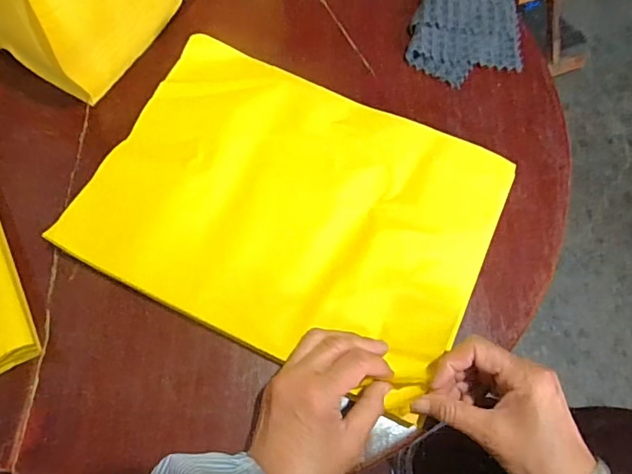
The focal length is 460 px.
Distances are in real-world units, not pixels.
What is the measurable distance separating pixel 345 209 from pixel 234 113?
0.15 metres

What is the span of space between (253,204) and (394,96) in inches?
8.18

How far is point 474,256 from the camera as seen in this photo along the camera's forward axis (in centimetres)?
43.6

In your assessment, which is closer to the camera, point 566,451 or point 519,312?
point 566,451

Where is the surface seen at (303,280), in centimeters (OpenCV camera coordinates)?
(-1.1, 4.0, 41.3)

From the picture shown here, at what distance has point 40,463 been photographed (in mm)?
356

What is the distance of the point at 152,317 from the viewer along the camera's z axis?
0.41 metres

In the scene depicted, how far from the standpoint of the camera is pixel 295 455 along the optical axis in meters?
0.31

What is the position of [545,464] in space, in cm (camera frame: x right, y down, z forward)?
(15.5, 15.4, 31.0)

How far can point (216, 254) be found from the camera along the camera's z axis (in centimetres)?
41.7

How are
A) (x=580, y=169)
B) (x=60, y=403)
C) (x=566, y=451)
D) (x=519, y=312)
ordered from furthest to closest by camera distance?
(x=580, y=169), (x=519, y=312), (x=60, y=403), (x=566, y=451)

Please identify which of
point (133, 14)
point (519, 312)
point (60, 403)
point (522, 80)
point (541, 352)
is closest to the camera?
point (60, 403)

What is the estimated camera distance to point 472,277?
0.43 m

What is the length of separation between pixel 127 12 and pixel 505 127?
15.97 inches

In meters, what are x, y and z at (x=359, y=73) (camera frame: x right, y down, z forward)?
(0.048, -0.182, 0.532)

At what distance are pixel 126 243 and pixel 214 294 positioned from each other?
0.09 m

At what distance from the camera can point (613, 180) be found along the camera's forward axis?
1117mm

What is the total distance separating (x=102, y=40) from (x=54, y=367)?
1.028ft

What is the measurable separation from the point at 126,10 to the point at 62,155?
0.518 feet

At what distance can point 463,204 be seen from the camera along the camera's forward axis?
0.45 metres

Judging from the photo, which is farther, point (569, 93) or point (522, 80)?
point (569, 93)

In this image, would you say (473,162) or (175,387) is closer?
(175,387)

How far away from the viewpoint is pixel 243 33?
54.9 centimetres
